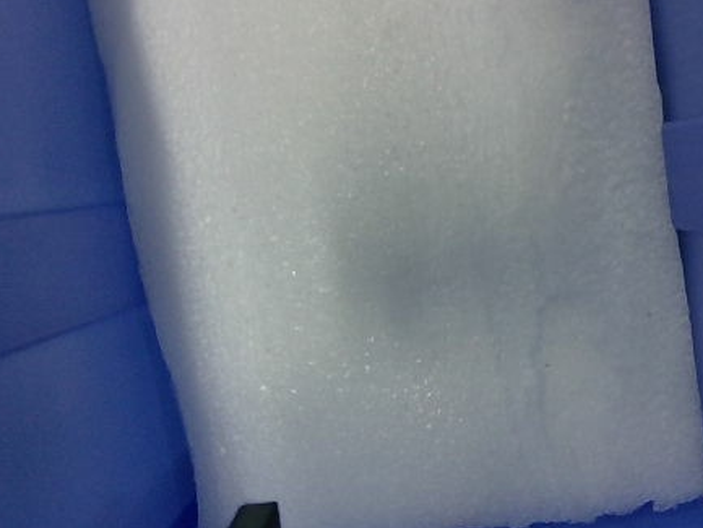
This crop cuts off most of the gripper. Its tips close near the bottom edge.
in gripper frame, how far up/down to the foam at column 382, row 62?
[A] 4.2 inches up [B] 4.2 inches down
[A] 4.2 inches up
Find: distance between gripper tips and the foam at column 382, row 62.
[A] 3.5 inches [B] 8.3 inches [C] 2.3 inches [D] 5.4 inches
[D] 5.4 inches
